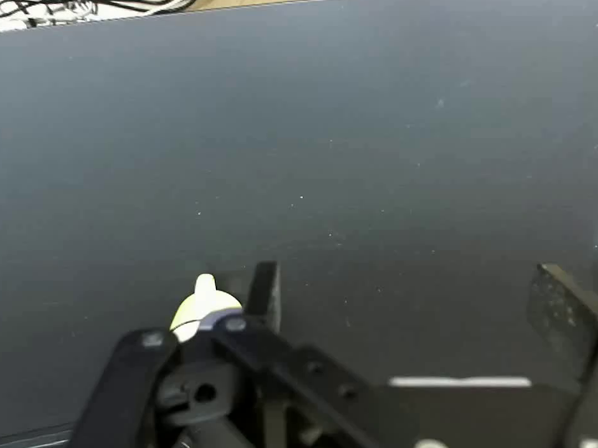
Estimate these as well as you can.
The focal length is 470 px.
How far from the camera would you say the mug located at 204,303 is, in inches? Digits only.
20.4
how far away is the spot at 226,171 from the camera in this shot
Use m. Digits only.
0.536
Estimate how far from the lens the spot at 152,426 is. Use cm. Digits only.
8.8
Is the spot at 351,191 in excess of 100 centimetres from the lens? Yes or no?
no
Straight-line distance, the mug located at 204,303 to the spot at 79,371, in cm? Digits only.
21.6
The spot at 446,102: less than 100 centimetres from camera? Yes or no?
yes
